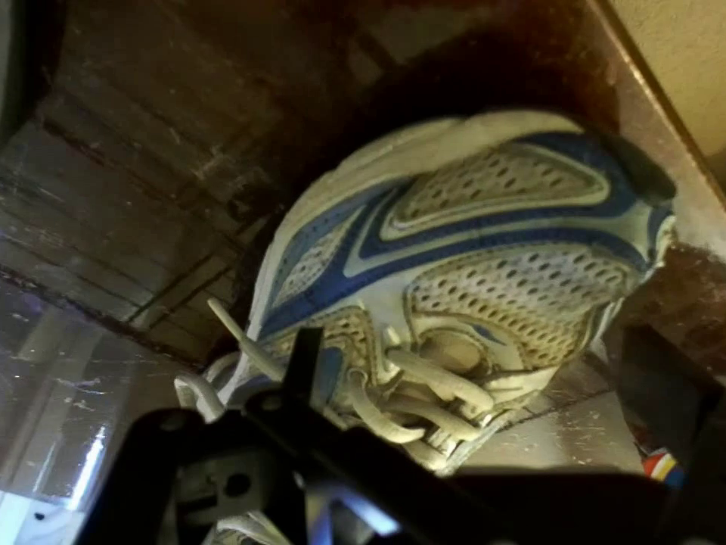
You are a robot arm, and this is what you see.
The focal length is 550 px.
The camera is separated from the surface at (288, 121) by 0.179 m.
The camera is separated from the surface at (94, 400) by 0.317 m.
The camera is separated from the surface at (58, 431) by 0.347 m.
The camera is separated from the surface at (76, 126) by 0.184 m.
The camera is separated from the surface at (125, 177) by 0.199 m.
The camera is separated from the surface at (173, 38) by 0.160 m.
From where the picture was taken, the surface at (180, 82) is about 0.171 m away.
The surface at (125, 177) lies at a distance from the surface at (94, 400) of about 0.173 m.
